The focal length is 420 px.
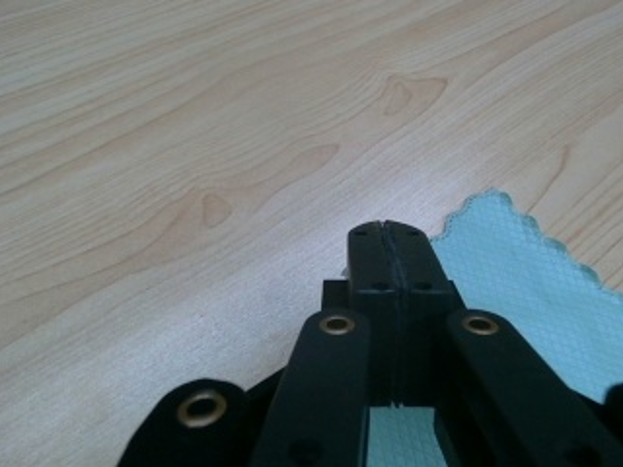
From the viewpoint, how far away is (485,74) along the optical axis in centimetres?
20.2

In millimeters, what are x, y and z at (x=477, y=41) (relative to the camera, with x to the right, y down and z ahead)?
(87, -100, 213)

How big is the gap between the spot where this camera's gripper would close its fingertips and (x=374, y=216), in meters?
0.056

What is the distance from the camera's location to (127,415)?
13.6 cm

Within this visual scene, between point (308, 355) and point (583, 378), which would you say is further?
point (583, 378)

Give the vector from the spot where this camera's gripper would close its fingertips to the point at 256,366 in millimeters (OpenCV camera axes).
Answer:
(-36, 37, 29)

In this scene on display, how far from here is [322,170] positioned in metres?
0.177

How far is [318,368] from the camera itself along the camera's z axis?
0.063 meters

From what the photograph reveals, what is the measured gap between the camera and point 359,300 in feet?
0.268

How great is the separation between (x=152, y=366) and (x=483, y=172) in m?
0.147

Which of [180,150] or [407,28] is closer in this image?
[180,150]

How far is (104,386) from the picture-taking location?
0.140 metres

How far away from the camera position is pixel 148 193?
174mm

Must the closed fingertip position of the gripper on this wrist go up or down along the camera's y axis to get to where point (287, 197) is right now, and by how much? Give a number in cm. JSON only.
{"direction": "up", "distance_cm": 2.2}

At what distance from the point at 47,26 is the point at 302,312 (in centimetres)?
19.7

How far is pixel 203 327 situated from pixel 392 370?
0.278ft

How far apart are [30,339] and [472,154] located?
0.181 m

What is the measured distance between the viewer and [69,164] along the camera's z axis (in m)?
0.181

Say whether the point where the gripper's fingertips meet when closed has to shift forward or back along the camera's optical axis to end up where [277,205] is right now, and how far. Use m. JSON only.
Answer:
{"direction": "forward", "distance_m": 0.057}

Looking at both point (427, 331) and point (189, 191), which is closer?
point (427, 331)

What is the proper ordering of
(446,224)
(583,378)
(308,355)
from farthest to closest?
1. (446,224)
2. (583,378)
3. (308,355)

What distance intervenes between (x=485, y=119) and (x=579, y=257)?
0.242 ft

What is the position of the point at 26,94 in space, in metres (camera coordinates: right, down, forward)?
(-0.128, -0.063, 0.199)

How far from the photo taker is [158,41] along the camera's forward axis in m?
0.215

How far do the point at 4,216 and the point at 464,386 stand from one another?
0.586 feet

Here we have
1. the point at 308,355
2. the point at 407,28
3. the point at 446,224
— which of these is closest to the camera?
the point at 308,355

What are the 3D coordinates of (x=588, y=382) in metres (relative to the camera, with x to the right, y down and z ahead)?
(0.094, 0.050, 0.135)
